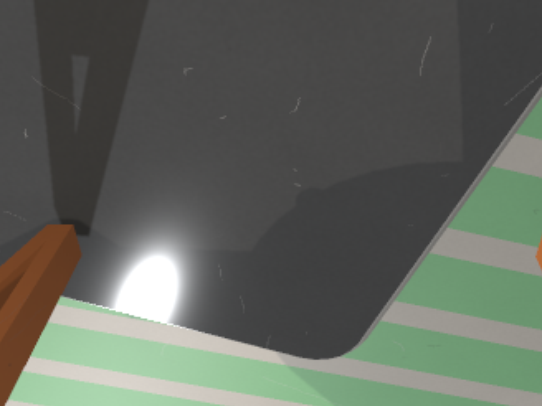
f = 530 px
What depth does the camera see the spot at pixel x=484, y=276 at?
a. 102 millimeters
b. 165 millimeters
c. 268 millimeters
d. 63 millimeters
a
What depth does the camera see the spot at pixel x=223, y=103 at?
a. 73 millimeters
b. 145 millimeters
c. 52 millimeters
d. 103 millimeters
a
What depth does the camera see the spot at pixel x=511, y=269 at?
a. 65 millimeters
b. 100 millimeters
b
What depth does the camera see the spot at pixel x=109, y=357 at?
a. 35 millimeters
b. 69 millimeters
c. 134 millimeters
c
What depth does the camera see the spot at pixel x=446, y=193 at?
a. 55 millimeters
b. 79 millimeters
b
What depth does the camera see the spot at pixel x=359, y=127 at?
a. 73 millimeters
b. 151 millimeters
a
